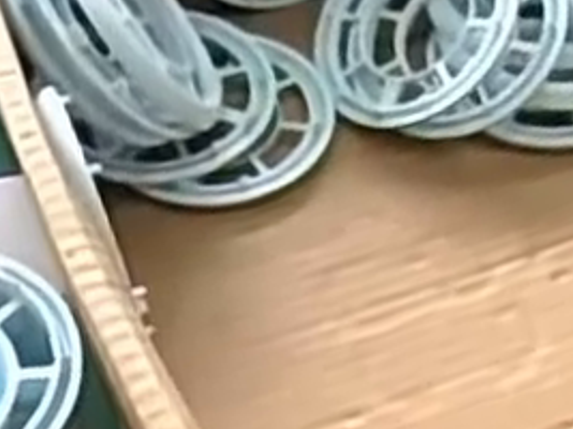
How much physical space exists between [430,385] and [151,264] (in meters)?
0.07

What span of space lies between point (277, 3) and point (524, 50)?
0.236 feet

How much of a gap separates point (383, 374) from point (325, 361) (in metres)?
0.01

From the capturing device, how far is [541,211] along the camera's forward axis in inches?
13.99

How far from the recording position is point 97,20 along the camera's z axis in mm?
324

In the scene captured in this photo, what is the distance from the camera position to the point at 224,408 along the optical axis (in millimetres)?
316

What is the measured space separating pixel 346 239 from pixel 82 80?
7.1cm

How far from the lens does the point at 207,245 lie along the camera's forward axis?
347 mm

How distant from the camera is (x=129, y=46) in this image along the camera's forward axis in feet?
1.08

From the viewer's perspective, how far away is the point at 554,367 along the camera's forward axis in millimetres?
325

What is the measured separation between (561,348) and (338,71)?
0.312 ft

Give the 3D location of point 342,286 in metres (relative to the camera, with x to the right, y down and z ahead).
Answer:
(0.013, 0.016, 0.339)

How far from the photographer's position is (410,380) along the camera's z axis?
32.3 centimetres

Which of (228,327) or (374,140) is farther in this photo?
(374,140)

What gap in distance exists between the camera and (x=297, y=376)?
323 mm

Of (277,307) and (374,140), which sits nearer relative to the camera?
(277,307)

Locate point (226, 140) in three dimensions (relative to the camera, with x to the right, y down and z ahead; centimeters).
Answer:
(-1.4, -1.7, 35.5)

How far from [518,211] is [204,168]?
7.5 centimetres

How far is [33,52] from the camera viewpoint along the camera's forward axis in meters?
0.32

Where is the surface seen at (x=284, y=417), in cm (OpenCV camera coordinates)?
(0.0, 4.3, 31.6)
